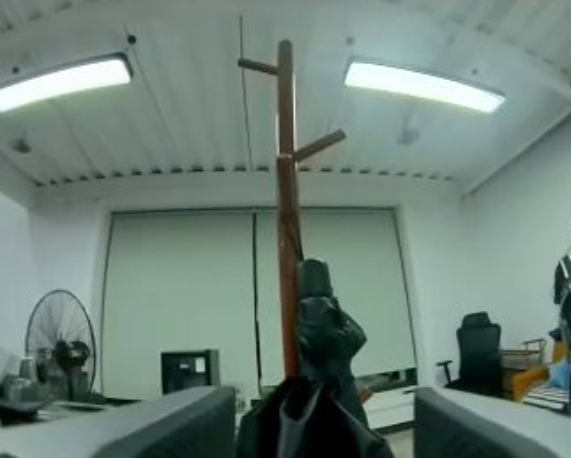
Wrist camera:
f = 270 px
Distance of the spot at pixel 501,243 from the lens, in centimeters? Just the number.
254.8
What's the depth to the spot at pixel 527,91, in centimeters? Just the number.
168.1
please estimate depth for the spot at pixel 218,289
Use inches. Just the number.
112.2
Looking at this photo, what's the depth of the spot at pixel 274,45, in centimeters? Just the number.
162.8
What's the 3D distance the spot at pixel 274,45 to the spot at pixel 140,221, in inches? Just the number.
97.9
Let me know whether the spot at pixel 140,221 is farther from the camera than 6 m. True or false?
False.
